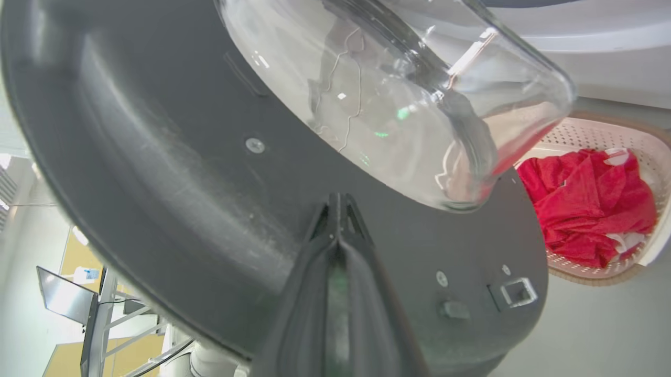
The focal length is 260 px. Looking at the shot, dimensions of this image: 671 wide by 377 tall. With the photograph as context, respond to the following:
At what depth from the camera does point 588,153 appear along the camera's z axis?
432 mm

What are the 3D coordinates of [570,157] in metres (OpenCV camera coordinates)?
(0.424, -0.052, 0.447)

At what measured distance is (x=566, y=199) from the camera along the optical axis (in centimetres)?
41.0

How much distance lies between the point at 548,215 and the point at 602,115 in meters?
0.167

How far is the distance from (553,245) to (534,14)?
0.354 meters

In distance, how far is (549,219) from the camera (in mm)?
419

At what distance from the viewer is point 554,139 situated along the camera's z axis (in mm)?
471

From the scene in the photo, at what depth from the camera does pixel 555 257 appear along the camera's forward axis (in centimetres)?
41.6

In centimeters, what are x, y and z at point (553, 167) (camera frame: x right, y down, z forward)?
(39.4, -3.4, 45.1)

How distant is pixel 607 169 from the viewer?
0.402 metres

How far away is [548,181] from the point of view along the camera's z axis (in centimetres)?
44.3

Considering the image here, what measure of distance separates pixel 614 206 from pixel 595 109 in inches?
5.95

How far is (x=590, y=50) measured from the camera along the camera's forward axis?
0.979ft

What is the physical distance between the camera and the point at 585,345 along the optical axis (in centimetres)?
43.5

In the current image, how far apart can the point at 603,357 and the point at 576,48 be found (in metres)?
0.503

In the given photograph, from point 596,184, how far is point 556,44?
0.770 feet

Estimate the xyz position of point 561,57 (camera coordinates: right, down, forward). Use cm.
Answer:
(31.4, -17.7, 34.1)
